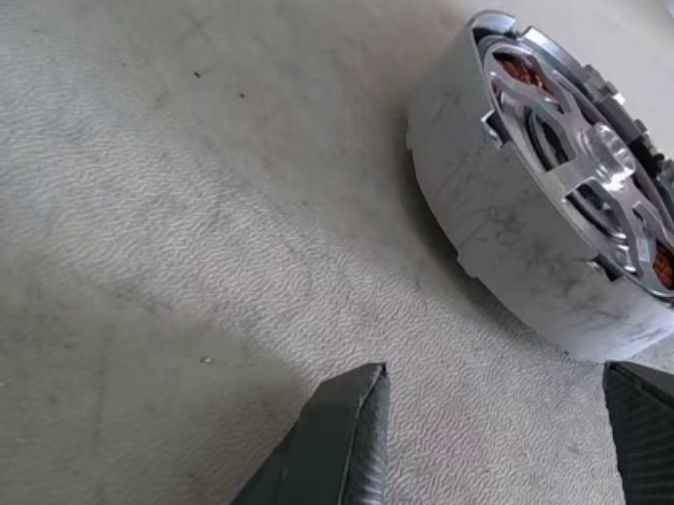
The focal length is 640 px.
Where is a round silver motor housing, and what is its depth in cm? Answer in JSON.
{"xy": [552, 194], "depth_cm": 13.6}
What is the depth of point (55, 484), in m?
0.08
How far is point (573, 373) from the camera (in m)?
0.18
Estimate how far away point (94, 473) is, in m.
0.08
